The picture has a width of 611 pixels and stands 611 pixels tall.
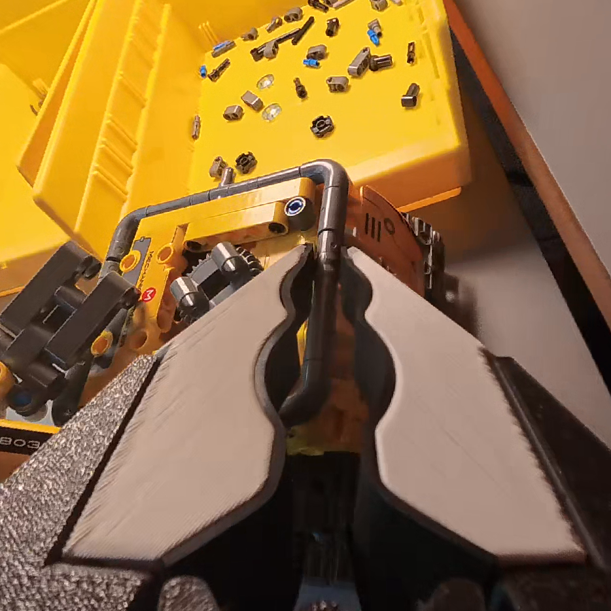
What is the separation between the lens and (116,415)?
8.4cm

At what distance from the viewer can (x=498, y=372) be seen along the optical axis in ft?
0.29

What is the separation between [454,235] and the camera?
27.4 cm

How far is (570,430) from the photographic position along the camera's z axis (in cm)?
7.9

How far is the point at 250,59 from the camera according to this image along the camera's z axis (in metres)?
0.45

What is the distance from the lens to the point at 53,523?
68 mm

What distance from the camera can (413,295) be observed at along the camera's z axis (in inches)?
4.36

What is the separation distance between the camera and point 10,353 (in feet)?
0.50

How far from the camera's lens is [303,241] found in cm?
16.1
